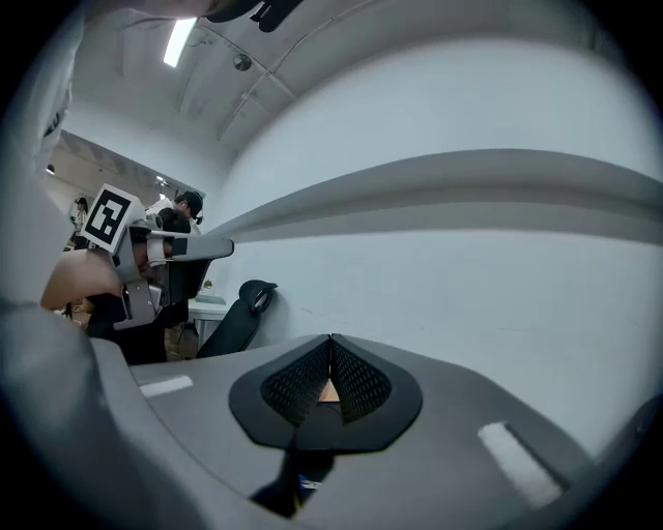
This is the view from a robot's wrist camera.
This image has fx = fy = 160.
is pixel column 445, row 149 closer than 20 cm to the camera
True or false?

False

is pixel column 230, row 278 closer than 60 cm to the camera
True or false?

False

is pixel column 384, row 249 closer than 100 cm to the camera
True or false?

True

